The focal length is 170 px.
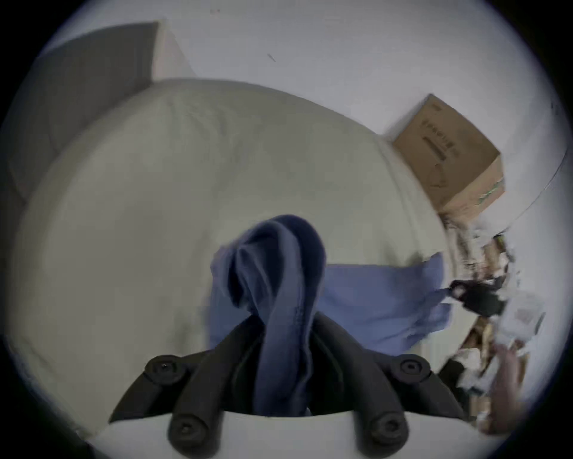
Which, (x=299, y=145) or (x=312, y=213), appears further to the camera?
(x=299, y=145)

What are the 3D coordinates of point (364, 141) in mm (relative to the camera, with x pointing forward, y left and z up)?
(682, -369, 423)

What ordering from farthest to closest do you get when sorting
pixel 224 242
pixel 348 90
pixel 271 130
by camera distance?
pixel 348 90 → pixel 271 130 → pixel 224 242

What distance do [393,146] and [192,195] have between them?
4.140 feet

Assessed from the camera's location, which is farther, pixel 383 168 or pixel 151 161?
pixel 383 168

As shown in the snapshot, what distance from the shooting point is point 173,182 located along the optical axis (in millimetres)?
210

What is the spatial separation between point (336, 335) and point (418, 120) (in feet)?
4.259

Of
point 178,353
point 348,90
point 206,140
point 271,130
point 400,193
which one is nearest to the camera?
point 178,353

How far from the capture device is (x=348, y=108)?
0.748 m

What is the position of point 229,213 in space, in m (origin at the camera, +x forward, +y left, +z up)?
(0.219, 0.077, 0.022)

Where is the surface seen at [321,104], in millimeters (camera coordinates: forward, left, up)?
(737, -188, 677)

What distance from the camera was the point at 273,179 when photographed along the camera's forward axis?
0.287m

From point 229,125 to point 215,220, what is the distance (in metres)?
0.275

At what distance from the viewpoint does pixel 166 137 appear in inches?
9.88

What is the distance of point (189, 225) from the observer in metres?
0.189

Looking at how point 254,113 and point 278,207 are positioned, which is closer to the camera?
point 278,207

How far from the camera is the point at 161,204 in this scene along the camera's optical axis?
0.609 ft

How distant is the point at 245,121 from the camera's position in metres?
0.371

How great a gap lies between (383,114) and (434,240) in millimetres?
786

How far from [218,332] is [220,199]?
171 millimetres

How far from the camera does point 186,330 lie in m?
0.131

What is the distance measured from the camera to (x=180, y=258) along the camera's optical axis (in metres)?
0.165

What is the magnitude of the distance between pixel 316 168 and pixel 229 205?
0.737ft
